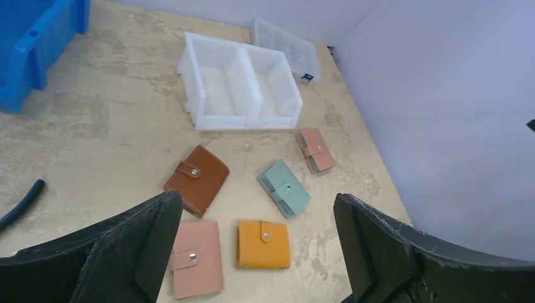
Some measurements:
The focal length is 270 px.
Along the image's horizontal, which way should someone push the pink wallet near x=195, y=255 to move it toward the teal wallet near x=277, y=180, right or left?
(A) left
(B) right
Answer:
B
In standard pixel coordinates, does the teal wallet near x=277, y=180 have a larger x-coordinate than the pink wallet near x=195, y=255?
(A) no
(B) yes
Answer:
B
